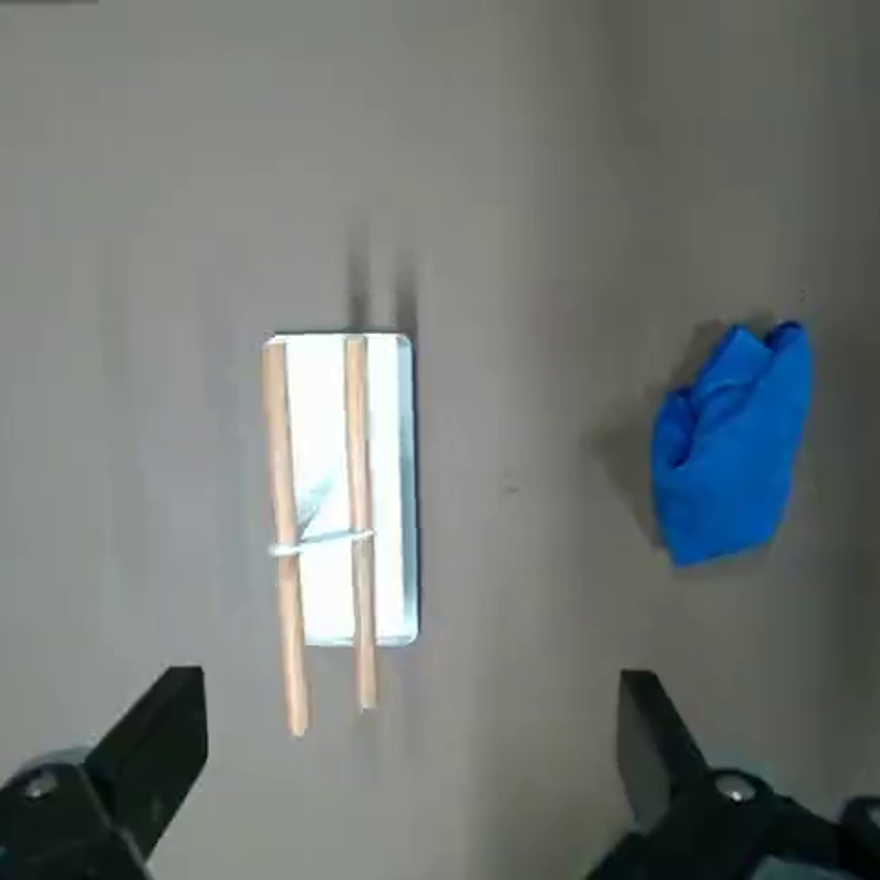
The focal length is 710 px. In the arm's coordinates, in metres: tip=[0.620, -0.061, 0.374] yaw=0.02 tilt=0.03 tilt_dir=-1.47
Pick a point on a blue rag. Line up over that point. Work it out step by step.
Blue rag: at (726, 440)
Spot straight below the gripper: (450, 436)
Offset right in the picture ≈ 0.191 m
Offset up in the picture ≈ 0.003 m
Picture right, in the arm's axes = (cos(yaw), sin(yaw)) = (cos(0.02), sin(0.02)) = (1.000, 0.020)
Picture up, in the arm's axes = (-sin(yaw), cos(yaw)) = (-0.020, 1.000)
Move = offset right × picture right + offset up × picture up = 0.191 × (1.000, 0.020) + 0.003 × (-0.020, 1.000) = (0.191, 0.007) m
Goal = tip + move = (0.620, -0.061) + (0.191, 0.007) = (0.811, -0.054) m
Length of the move = √(0.191² + 0.007²) = 0.191 m
Lined up before moving (within 0.02 m)? 0.191 ≥ 0.02, so no
